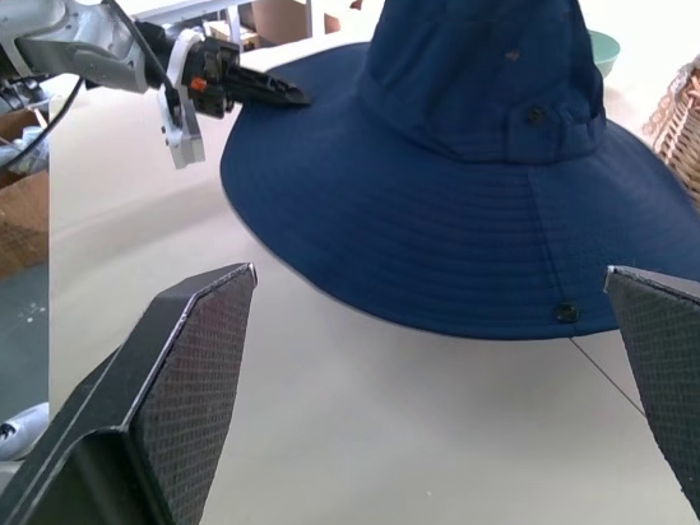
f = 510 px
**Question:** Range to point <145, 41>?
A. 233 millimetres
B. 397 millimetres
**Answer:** B

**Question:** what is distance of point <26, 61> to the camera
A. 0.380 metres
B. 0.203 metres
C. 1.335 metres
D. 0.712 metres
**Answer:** A

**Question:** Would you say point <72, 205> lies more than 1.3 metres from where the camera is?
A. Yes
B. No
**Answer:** B

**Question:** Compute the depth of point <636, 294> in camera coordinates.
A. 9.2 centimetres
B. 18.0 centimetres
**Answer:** A

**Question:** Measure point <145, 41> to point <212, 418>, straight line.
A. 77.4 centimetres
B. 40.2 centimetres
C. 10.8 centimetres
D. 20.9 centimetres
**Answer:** B

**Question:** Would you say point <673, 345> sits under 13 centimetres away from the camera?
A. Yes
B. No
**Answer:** A

